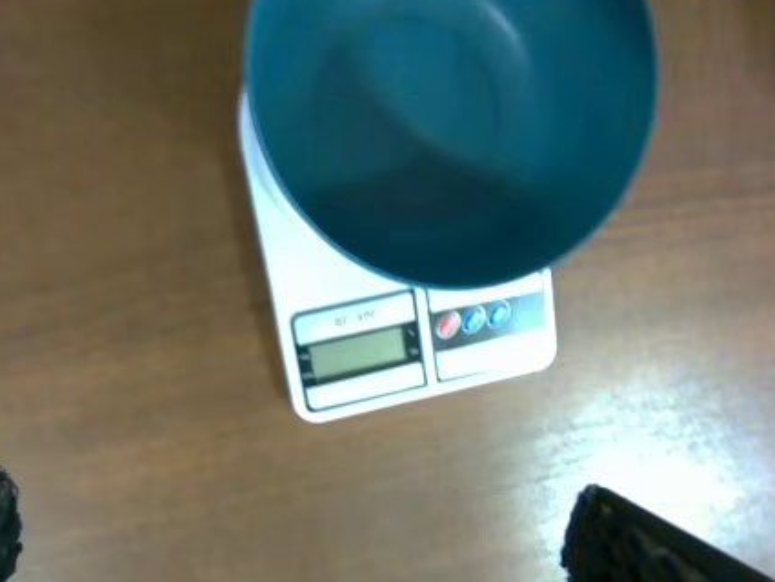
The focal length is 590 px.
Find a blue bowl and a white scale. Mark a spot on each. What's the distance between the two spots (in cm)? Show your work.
Blue bowl: pixel (453, 91), depth ≈ 29.1 cm
White scale: pixel (388, 342), depth ≈ 31.7 cm
Difference in the image plane ≈ 12.9 cm
Depth difference = 31.7 - 29.1 = 2.6 cm
Total distance = sqrt(difference in the image plane^2 + depth difference^2) = sqrt(12.9^2 + 2.6^2) = 13.2 cm
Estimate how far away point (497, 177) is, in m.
0.293
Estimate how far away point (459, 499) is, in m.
0.350
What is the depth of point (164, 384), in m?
0.321
